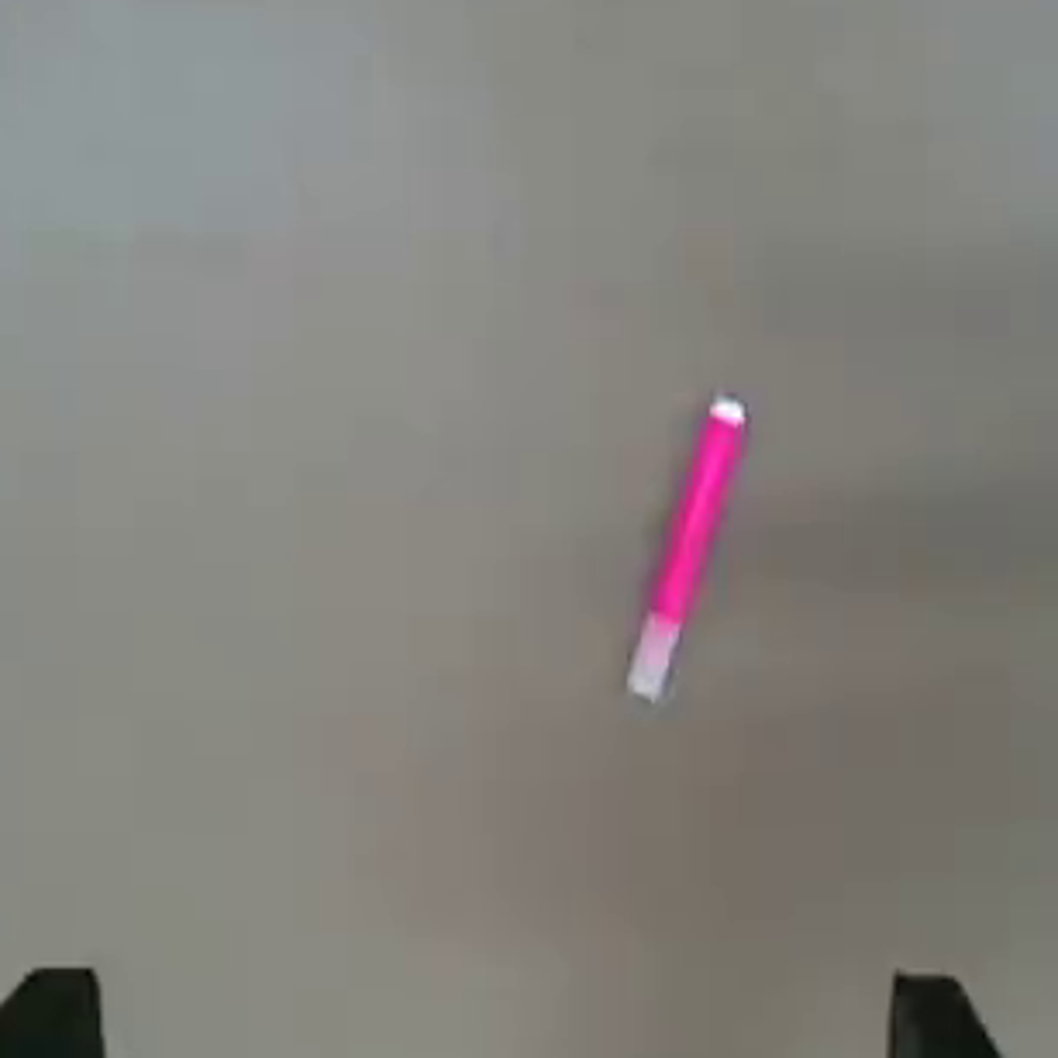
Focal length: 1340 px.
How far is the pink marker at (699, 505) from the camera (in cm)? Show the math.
Real span ≈ 13.7 cm
Endpoints: (638, 698), (733, 400)
Span in the image = √((733 - 638)² + (698 - 400)²) = 313 px
Distance = focal length · real span / span in the image = 1340 · 13.7 / 313 = 58.7 cm
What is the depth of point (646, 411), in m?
0.56
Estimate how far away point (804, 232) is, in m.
0.55
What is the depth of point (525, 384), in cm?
56.2
